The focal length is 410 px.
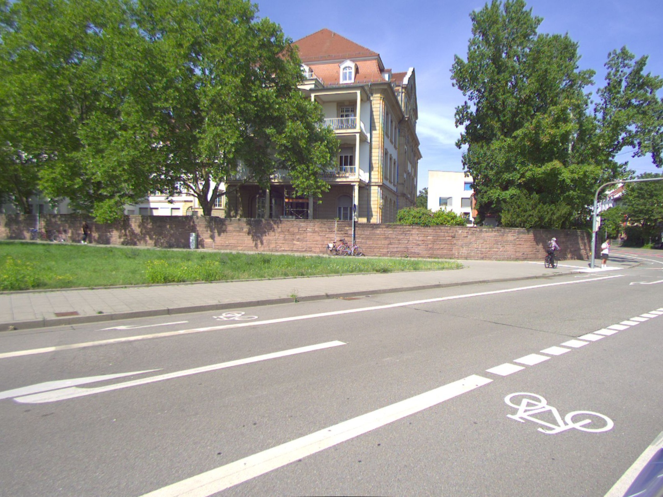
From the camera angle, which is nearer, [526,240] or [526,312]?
[526,312]

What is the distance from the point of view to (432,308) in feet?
30.3

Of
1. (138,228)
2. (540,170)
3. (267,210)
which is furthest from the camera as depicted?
(267,210)

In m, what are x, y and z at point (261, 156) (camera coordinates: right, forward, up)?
(-4.84, 28.55, 6.12)

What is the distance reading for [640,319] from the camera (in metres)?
8.11

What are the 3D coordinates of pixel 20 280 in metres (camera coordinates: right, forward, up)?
(-6.97, 9.48, -0.69)

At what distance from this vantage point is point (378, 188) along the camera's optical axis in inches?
1558

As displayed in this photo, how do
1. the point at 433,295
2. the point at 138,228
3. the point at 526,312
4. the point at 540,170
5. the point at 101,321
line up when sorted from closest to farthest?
1. the point at 101,321
2. the point at 526,312
3. the point at 433,295
4. the point at 540,170
5. the point at 138,228

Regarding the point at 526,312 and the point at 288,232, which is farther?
the point at 288,232

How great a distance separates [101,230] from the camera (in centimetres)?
3413

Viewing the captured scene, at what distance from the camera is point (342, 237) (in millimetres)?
27711

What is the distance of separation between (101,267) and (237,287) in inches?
195

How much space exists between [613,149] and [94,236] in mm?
40831

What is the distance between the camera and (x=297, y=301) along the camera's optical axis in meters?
10.2

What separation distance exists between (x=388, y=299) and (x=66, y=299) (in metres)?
7.25

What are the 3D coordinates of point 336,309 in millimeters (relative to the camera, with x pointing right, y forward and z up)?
(109, 9095, -1288)

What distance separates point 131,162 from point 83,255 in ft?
34.9

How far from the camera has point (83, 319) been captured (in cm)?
744

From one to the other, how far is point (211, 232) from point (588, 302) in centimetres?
2526

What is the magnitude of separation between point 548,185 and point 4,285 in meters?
30.9

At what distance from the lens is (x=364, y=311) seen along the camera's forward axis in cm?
885

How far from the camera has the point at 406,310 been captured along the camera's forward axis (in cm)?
890

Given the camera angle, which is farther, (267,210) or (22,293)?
(267,210)
